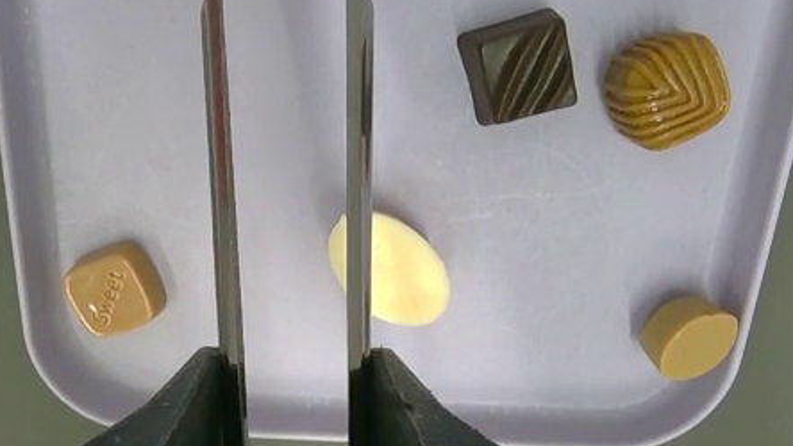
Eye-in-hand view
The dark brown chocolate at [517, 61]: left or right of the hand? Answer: Right
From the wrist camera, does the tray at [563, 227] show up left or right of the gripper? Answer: Right
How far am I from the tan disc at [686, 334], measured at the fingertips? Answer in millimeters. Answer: 125 millimeters
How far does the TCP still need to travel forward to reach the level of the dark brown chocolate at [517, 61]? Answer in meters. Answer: 0.079 meters
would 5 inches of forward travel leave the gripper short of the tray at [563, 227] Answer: Nope
